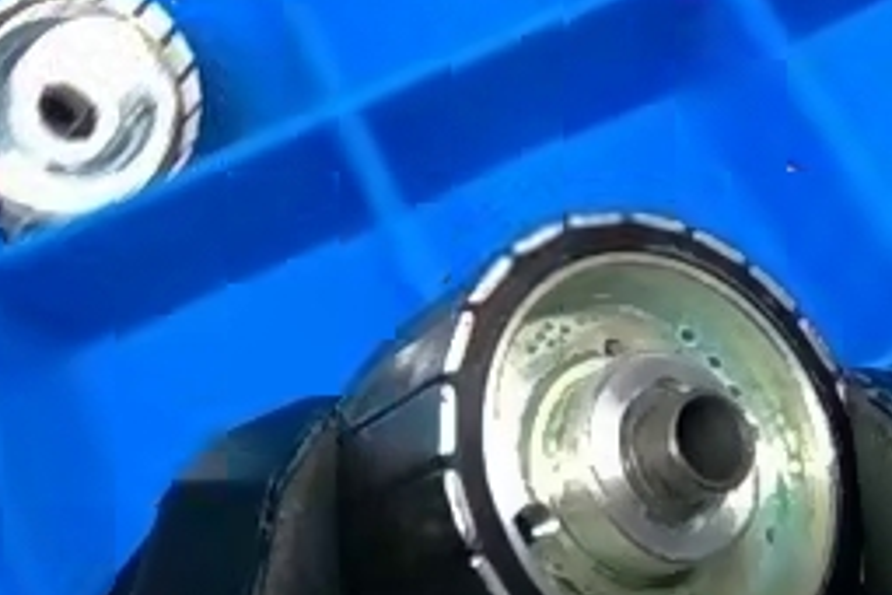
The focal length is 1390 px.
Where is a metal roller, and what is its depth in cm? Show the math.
Pixel: (596, 463)
Edge pixels: (347, 490), (846, 460)
Size in pixels = sqrt((846 - 347)^2 + (490 - 460)^2) = 500 px
Real size: about 3.7 cm
Depth = focal length * real size / size in pixels = 1390 * 3.7 / 500 = 10.3 cm
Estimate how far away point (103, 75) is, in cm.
18.8
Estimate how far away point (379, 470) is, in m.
0.101
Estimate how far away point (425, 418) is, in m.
0.097
